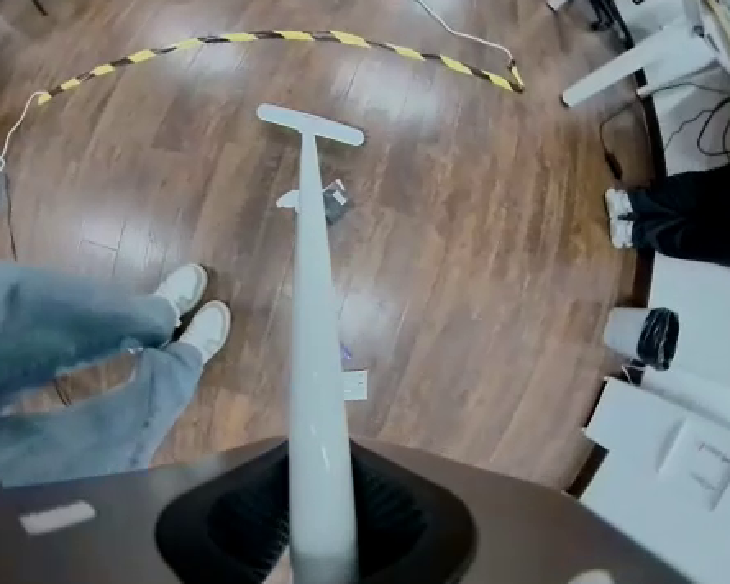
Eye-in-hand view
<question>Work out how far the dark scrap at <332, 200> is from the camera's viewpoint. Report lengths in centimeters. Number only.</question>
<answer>61.3</answer>
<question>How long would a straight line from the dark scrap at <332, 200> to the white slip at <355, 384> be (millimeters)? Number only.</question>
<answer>498</answer>
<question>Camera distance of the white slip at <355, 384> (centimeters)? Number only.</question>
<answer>66.6</answer>
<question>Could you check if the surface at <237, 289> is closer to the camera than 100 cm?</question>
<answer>yes</answer>
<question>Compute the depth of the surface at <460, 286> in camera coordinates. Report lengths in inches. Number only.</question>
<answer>28.2</answer>
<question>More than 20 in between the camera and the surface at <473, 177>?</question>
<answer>yes</answer>
